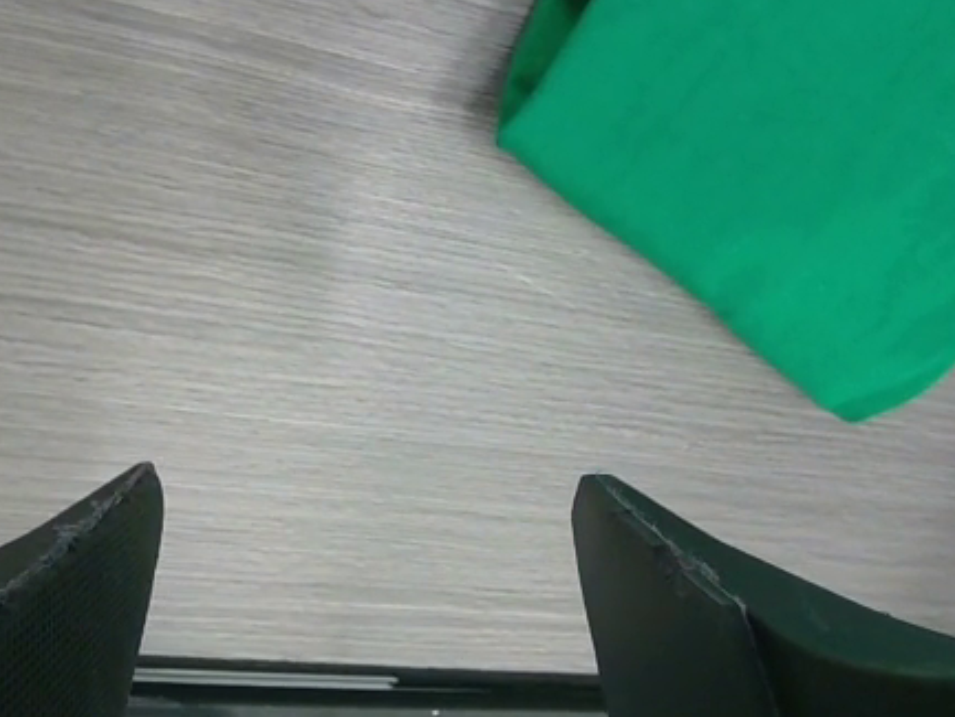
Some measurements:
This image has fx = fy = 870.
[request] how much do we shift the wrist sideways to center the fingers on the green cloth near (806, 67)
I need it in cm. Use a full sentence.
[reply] The arm's lateral step to align the jaws with the green cloth near (806, 67) is 15 centimetres right.
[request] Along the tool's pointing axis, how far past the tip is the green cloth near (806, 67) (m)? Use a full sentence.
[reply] The green cloth near (806, 67) lies ahead of the gripper tips, along the gripper axis, by 0.19 metres.
